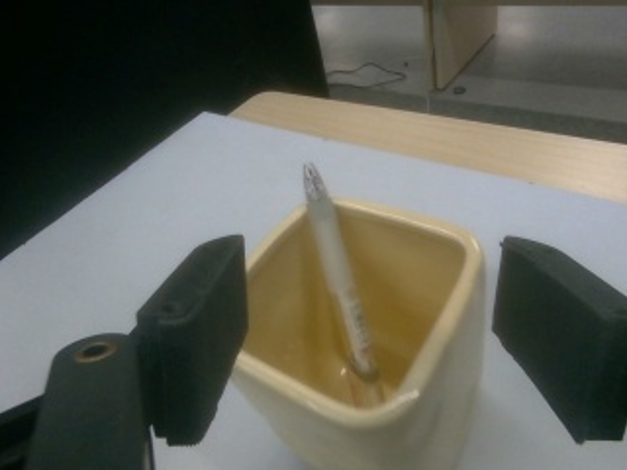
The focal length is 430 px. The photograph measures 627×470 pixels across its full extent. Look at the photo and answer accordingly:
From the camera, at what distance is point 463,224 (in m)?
0.301

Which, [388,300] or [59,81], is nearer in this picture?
[388,300]

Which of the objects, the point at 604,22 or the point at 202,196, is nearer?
the point at 202,196

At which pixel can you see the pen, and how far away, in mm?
(339, 265), 169 mm

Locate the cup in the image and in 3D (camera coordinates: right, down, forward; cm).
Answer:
(426, 412), at (3.4, 5.3, 12.6)

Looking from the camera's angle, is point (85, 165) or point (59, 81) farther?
point (85, 165)

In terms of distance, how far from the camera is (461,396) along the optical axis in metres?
0.158

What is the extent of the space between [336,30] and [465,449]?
252.7cm

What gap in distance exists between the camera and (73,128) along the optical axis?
2.249 ft

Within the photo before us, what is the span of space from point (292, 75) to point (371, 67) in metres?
1.028

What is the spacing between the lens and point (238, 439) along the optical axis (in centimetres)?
23.3

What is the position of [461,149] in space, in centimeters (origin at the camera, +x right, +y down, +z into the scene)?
(14.1, -8.1, 39.7)

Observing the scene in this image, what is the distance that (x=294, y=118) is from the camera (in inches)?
20.15

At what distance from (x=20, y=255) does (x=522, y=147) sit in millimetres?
481

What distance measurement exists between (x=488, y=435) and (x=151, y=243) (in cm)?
29.9

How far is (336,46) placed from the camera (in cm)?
223.3

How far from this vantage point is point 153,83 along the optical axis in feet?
2.537

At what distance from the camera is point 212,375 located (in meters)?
0.079

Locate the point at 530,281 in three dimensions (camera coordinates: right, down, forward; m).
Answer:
(0.045, 0.010, 0.086)
